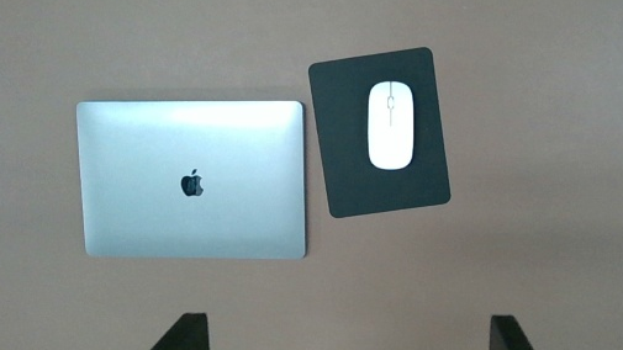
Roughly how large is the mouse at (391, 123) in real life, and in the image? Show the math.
True span ≈ 11.3 cm
Edge pixels: (391, 81), (391, 169)
Span in the image = 169 − 81 = 88 px
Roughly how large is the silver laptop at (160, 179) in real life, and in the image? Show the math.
True span ≈ 30.6 cm
Edge pixels: (80, 179), (304, 179)
Span in the image = 304 − 80 = 224 px
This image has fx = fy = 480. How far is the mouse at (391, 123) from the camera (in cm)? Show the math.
Depth = focal length × true span ÷ span in the image = 480 × 11.3 ÷ 88 = 61.6 cm
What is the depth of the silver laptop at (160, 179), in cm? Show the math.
Depth = focal length × true span ÷ span in the image = 480 × 30.6 ÷ 224 = 65.6 cm
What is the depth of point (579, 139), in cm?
63.1
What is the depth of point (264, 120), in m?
0.627
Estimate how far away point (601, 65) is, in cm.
62.2
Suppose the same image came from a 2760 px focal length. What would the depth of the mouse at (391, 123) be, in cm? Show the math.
Depth = focal length × true span ÷ span in the image = 2760 × 11.3 ÷ 88 = 354.4 cm
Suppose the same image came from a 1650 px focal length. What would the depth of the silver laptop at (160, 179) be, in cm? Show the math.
Depth = focal length × true span ÷ span in the image = 1650 × 30.6 ÷ 224 = 225.4 cm
